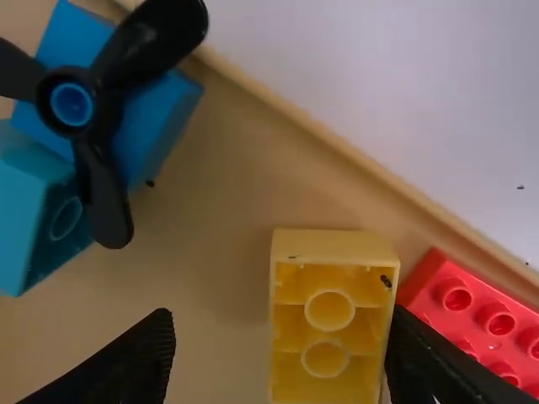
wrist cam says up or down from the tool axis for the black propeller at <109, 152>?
Up.
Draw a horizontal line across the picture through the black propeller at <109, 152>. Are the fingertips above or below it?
Below.
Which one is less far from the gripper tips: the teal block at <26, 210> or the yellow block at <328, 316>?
The yellow block.
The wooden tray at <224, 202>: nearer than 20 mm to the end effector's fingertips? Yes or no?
No.
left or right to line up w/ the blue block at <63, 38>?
Left.
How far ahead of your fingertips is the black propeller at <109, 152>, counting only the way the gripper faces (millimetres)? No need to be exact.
6 mm.
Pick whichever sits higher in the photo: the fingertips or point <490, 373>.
The fingertips.
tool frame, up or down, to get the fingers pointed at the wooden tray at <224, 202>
Up.
